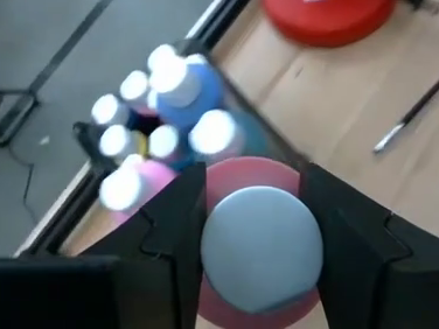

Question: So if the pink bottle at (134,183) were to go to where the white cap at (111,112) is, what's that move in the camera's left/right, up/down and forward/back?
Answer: 4.3 cm to the left, 4.6 cm up and 10.1 cm forward

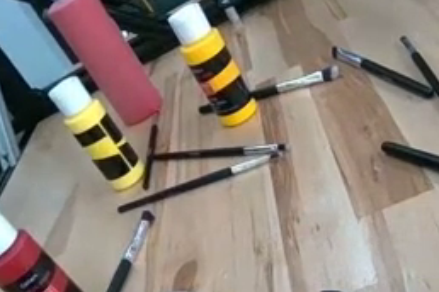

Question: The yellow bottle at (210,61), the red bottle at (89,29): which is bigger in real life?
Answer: The red bottle

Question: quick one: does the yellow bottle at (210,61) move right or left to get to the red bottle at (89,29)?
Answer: Left

